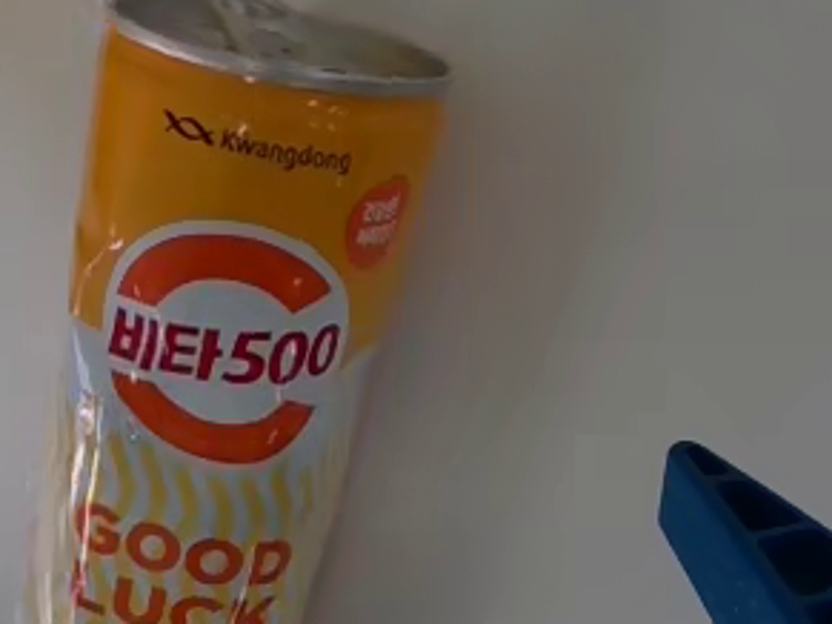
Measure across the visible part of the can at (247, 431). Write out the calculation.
True size ≈ 4.3 cm
Edges: (66, 397), (347, 450)
Size in pixels = √((347 − 66)² + (450 − 397)²) = 286 px
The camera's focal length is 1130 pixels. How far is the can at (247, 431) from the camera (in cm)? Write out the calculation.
Distance from the camera = focal length × true size / size in pixels = 1130 × 4.3 / 286 = 17.0 cm
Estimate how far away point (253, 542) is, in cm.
16.3
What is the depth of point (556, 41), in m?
0.176
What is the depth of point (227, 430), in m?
0.157
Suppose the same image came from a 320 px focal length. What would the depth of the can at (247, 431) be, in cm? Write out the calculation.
Distance from the camera = focal length × true size / size in pixels = 320 × 4.3 / 286 = 4.8 cm
